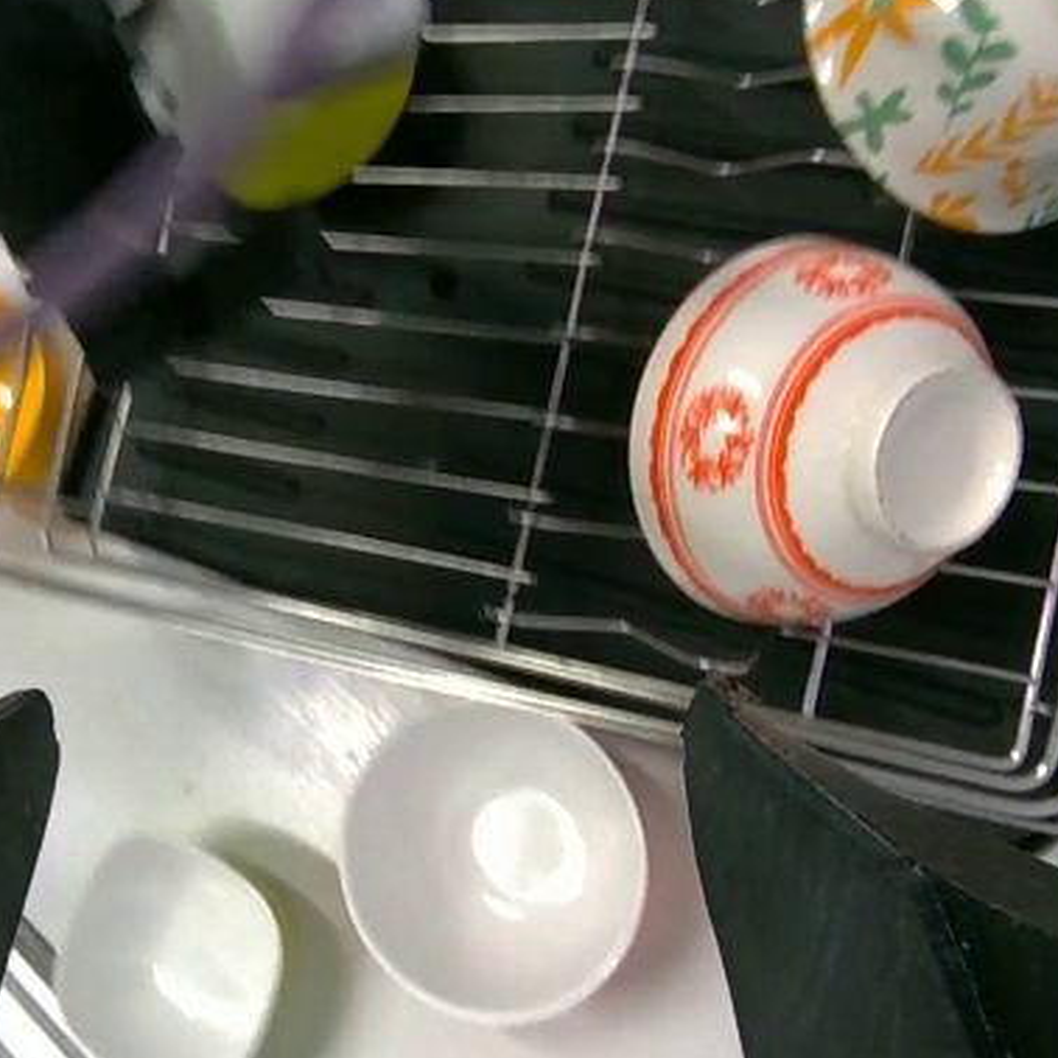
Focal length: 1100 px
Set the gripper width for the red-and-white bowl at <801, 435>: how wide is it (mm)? 104 mm
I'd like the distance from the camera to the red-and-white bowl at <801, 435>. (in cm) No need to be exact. 28 cm
